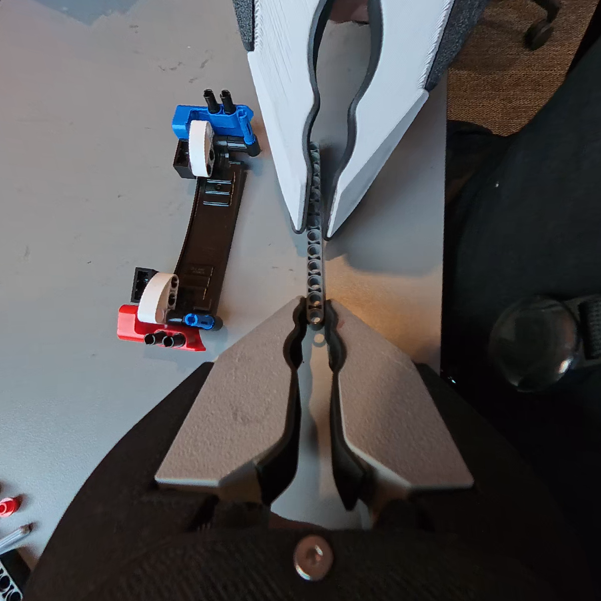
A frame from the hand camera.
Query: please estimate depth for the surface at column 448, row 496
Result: Its depth is about 2.2 inches.
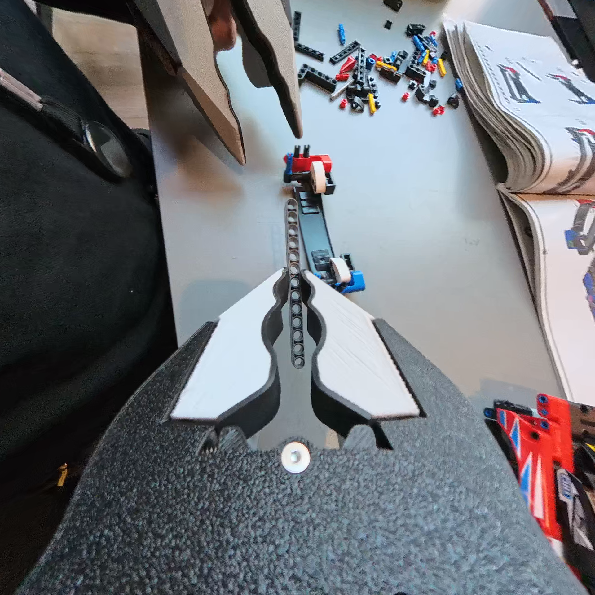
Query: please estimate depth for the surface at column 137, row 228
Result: Its depth is about 6.7 inches.
